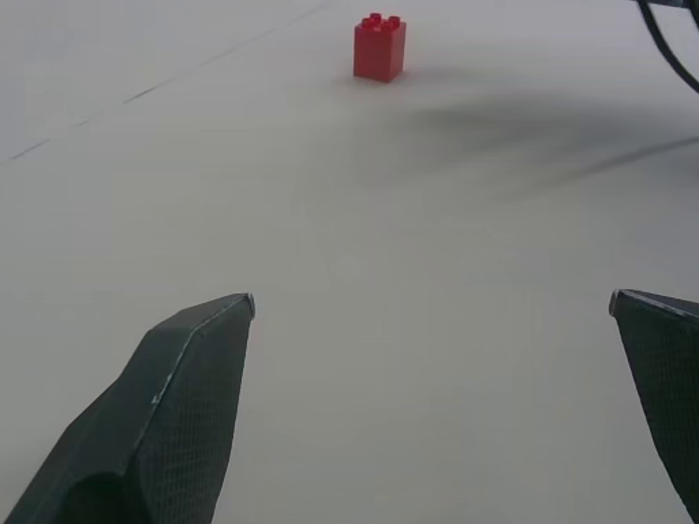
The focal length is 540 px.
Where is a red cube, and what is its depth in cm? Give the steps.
Location: (380, 48)
Opposite edges: (376, 80), (381, 15)
Size in the image = sqrt((381 - 376)^2 + (80 - 15)^2) = 65 px
Actual size ≈ 4.7 cm
Depth = focal length * actual size / size in the image = 540 * 4.7 / 65 = 39.0 cm
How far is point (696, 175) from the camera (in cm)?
32.1
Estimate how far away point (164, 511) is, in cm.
6.2
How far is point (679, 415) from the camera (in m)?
0.079
